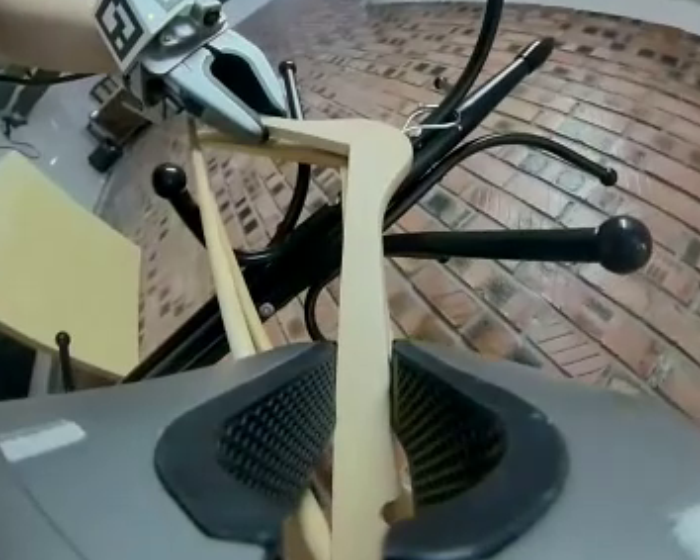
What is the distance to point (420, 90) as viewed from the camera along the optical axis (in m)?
0.75

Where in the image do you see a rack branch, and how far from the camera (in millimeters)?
(471, 72), 211 millimeters

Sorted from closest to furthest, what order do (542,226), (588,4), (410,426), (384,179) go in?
(410,426) → (384,179) → (542,226) → (588,4)

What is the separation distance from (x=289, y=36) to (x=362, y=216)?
2512 millimetres

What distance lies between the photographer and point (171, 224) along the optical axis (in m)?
1.11

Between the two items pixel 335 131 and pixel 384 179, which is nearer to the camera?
pixel 384 179

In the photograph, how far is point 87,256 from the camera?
2.730ft

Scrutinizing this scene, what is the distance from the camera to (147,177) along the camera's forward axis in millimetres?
1614

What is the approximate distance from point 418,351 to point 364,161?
112 millimetres

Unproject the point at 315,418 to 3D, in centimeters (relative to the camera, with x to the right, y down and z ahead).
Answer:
(-1.3, 5.1, 11.0)

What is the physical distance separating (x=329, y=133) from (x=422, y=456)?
0.19 m

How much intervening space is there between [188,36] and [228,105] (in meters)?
0.08

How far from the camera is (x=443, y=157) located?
0.812ft

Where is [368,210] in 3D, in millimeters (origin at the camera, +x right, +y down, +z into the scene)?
(9, -34, 145)

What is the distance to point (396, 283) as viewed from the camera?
0.54 m

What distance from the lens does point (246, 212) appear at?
35.01 inches

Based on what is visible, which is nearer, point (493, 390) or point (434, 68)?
point (493, 390)

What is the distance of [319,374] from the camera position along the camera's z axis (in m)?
0.11
